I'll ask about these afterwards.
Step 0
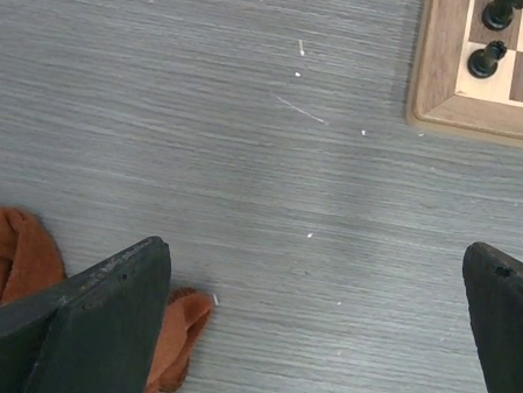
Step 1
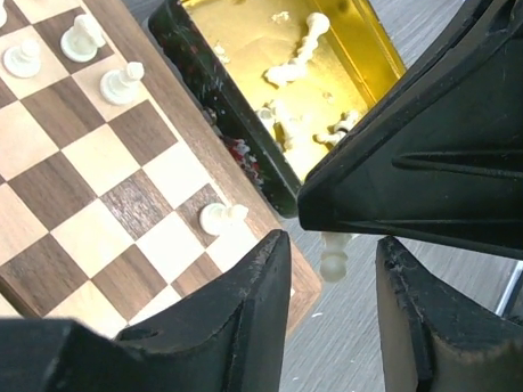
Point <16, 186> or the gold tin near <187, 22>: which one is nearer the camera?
point <16, 186>
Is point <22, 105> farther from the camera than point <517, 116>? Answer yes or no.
yes
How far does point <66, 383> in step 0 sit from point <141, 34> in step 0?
27 cm
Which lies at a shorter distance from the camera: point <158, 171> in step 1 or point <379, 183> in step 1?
point <379, 183> in step 1
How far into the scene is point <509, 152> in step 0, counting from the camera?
31 cm
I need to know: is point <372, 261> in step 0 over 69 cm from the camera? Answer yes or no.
no
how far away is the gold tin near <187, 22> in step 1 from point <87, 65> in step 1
6 cm
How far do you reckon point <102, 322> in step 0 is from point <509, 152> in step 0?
28 cm
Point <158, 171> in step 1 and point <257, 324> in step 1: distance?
22 cm
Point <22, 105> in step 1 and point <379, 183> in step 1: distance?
20 cm
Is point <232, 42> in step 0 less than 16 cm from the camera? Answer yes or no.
no
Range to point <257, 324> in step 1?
9 cm
